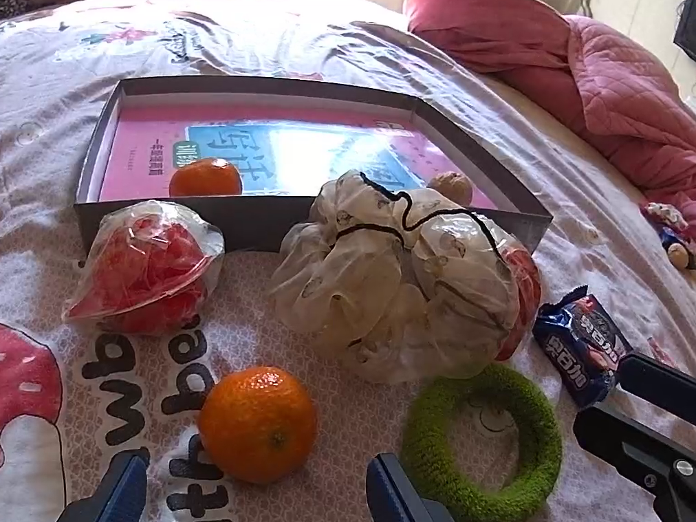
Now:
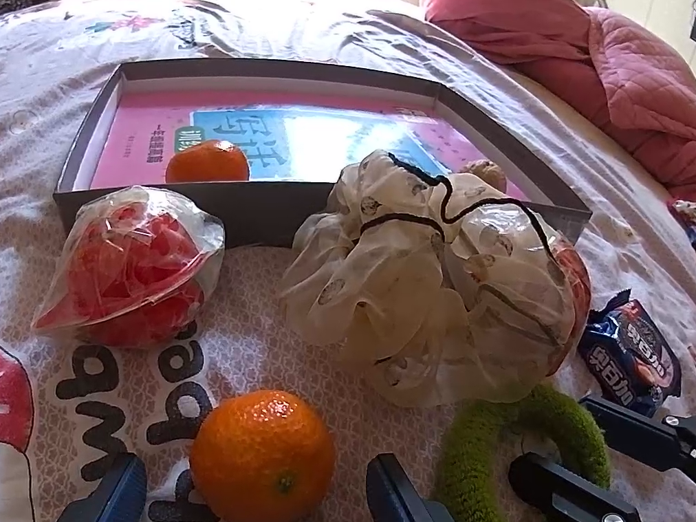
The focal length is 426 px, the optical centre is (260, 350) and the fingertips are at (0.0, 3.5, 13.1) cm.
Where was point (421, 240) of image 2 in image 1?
[385, 245]
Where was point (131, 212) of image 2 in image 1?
[149, 222]
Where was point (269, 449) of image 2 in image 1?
[264, 410]
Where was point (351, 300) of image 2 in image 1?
[327, 294]
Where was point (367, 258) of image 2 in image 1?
[341, 260]
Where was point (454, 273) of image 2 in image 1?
[418, 271]
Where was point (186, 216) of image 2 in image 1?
[193, 227]
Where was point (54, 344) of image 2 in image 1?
[78, 333]
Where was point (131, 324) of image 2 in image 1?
[151, 313]
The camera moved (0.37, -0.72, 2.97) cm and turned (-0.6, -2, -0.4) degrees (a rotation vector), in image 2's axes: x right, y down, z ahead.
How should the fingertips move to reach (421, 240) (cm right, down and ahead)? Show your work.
Match in image 1: (385, 245)
Lens distortion: too large to triangulate
Estimated depth ≈ 11.1 cm
Right of the camera ≈ 4.5 cm
Down from the camera ≈ -3.1 cm
From the fingertips = (right, down, depth) - fingertips = (4.5, -3.1, 11.1) - (0.0, 3.5, 13.1) = (4.5, -6.6, -2.0) cm
Would the fingertips close on that exact spot? no
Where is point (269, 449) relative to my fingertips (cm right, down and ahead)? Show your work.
Match in image 1: (264, 410)
Lens distortion: small
Corrected for the turn = (264, 410) rotated by (0.6, 2, 0.4) degrees = (278, 406)
Shift in y = 406 - 449 = -43 px
Pixels from centre = 406 - 350 = 56 px
Depth = (focal length * move down - pixels from centre * move ahead) / shift = (426 * (-0.72) - 56 * 2.97) / (-43) = (-306.72 - 166.32) / (-43) = -473.04 / (-43) = 11.0 cm
Right of the camera = (x - centre x) * depth / focal length = (269 - 260) * 11.0 / 426 = 0.2 cm
Down from the camera = (y - centre y) * depth / focal length = (449 - 350) * 11.0 / 426 = 2.6 cm
From the fingertips = (right, down, depth) - fingertips = (0.2, 2.6, 11.0) - (0.0, 3.5, 13.1) = (0.2, -0.9, -2.1) cm
Would the fingertips close on that exact spot? maybe
